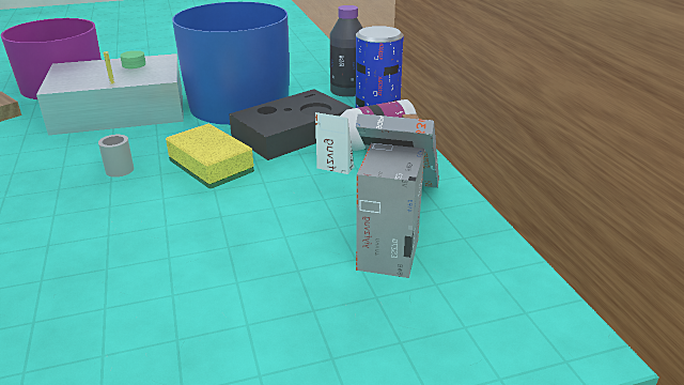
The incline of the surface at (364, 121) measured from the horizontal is 47 degrees.
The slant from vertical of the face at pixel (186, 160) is 0 degrees.
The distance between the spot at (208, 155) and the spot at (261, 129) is 8.8 centimeters.
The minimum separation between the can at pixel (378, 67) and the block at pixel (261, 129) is 3.2 centimeters.
